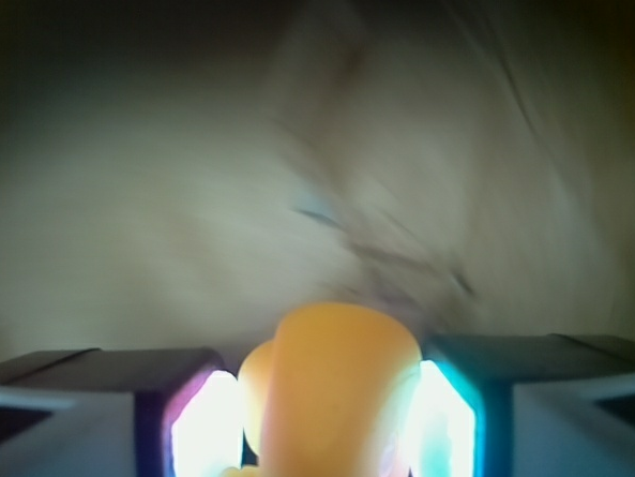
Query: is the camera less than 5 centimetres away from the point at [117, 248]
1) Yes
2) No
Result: 2
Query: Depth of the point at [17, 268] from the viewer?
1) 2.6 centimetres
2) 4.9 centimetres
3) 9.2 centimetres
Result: 3
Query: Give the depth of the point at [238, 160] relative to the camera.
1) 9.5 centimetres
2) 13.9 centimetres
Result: 1
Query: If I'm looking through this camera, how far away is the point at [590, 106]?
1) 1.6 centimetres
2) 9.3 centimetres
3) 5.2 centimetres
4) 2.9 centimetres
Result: 2
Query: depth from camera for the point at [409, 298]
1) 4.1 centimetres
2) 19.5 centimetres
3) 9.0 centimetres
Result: 3
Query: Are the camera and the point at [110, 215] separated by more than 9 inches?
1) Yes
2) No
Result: 2
